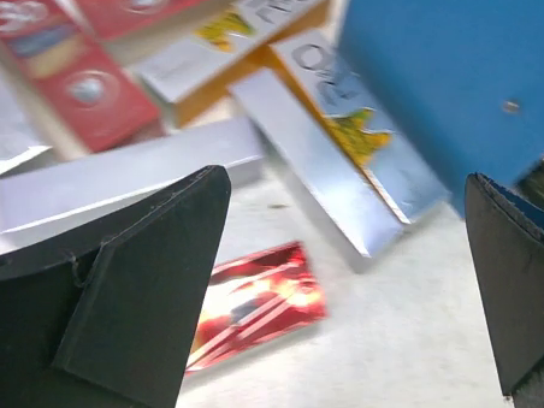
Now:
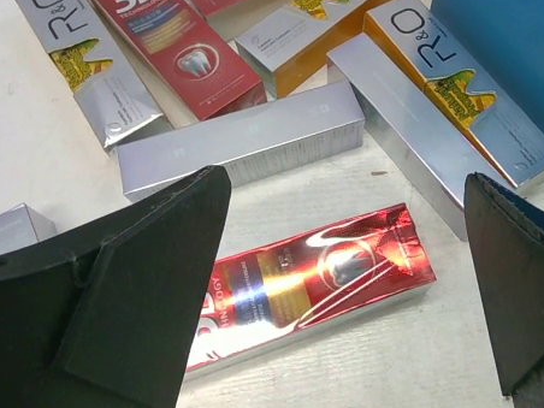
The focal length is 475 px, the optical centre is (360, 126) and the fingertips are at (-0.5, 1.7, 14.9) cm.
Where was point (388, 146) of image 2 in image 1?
[287, 180]
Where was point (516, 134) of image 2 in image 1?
[407, 172]
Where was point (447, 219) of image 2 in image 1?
[341, 253]
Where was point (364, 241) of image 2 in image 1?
[259, 279]
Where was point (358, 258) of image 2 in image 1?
[252, 296]
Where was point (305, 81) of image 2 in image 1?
[205, 114]
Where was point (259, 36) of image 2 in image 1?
[158, 65]
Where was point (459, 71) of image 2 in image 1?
[357, 109]
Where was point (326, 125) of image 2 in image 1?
[225, 161]
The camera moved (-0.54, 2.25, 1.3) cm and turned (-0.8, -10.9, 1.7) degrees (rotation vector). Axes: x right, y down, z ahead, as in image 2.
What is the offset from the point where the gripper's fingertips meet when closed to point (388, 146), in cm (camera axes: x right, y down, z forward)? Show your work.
Same point in image 1: (287, 180)
Lens distortion: small
Without the rotation = (287, 180) rotated by (0.8, 10.9, -1.7) degrees = (379, 174)
Shift in y = 174 - 146 = 28 px
Pixels from centre = 174 - 126 = 48 px
Depth = (focal length · move down - pixels from centre · move ahead) / shift = (475 · 2.25 - 48 · 1.3) / 28 = (1068.75 - 62.4) / 28 = 1006.35 / 28 = 35.9 cm
Right of the camera = (x - centre x) · depth / focal length = (388 - 360) · 35.9 / 475 = 2.1 cm
Down from the camera = (y - centre y) · depth / focal length = (146 - 126) · 35.9 / 475 = 1.5 cm
Offset = (right, down, depth) - fingertips = (2.1, 1.5, 35.9) - (-0.5, 1.7, 14.9) = (2.6, -0.2, 21.0) cm
Between the fingers? no
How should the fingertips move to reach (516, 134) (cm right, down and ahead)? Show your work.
Same point in image 1: (407, 172)
Lens distortion: small
Without the rotation = (407, 172) rotated by (0.8, 10.9, -1.7) degrees = (502, 164)
Shift in y = 164 - 134 = 30 px
Pixels from centre = 164 - 126 = 38 px
Depth = (focal length · move down - pixels from centre · move ahead) / shift = (475 · 2.25 - 38 · 1.3) / 30 = (1068.75 - 49.4) / 30 = 1019.35 / 30 = 34.0 cm
Right of the camera = (x - centre x) · depth / focal length = (516 - 360) · 34.0 / 475 = 11.2 cm
Down from the camera = (y - centre y) · depth / focal length = (134 - 126) · 34.0 / 475 = 0.6 cm
Offset = (right, down, depth) - fingertips = (11.2, 0.6, 34.0) - (-0.5, 1.7, 14.9) = (11.7, -1.1, 19.1) cm
Between the fingers? no
